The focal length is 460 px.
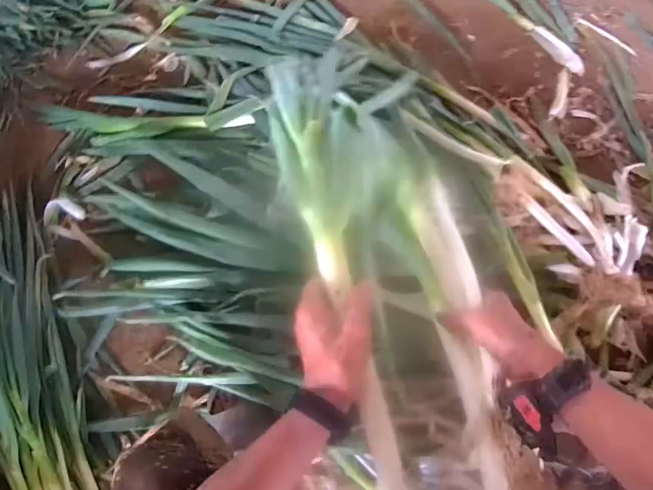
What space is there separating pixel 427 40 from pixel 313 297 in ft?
2.735

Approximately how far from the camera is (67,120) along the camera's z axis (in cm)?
93.6

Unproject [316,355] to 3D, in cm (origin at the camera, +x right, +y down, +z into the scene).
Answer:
(-1.1, 9.7, 40.1)

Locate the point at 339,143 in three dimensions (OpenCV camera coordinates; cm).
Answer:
(1.3, -12.1, 54.3)

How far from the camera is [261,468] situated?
13.30 inches

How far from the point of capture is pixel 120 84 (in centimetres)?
96.3

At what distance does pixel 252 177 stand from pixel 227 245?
0.138 meters

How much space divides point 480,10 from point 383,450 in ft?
3.673

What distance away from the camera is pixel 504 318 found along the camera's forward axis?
0.452 metres

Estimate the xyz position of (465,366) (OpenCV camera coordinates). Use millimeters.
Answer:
(140, 127, 449)

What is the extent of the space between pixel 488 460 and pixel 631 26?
4.580ft

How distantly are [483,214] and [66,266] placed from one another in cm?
83.9

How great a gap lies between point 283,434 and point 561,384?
0.259m

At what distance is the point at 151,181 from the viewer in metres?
0.887

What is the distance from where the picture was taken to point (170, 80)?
0.980m

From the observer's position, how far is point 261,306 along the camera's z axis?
797 millimetres

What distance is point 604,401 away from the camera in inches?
13.59

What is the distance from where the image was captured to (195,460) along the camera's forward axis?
378 millimetres
